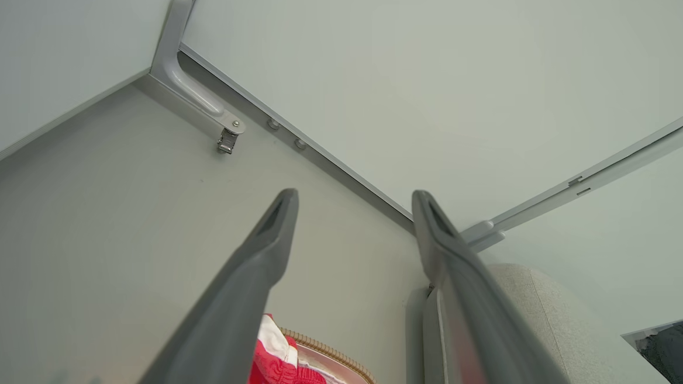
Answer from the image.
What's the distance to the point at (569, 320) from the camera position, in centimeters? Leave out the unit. 52.2
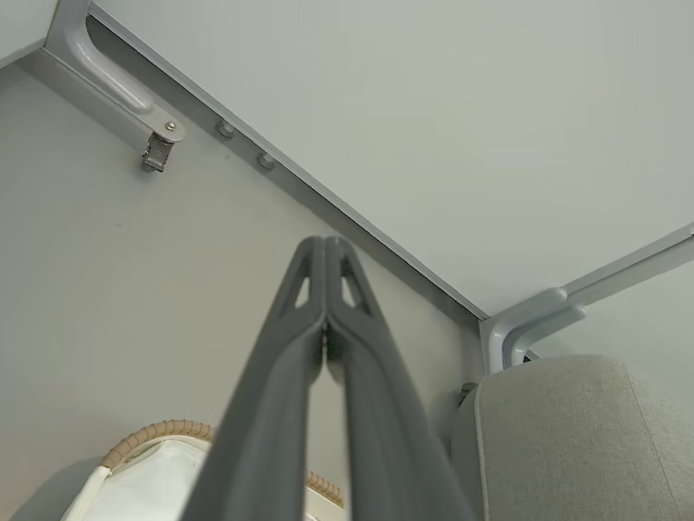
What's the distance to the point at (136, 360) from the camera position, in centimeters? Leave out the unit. 50.3
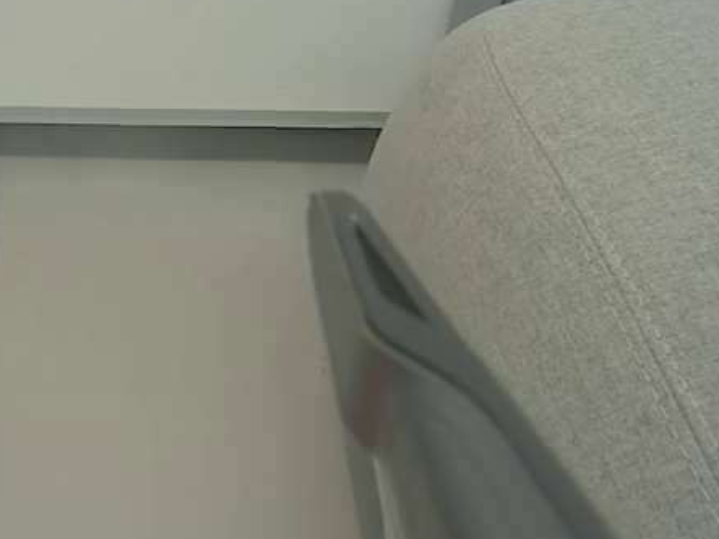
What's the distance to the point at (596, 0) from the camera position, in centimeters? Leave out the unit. 44.1
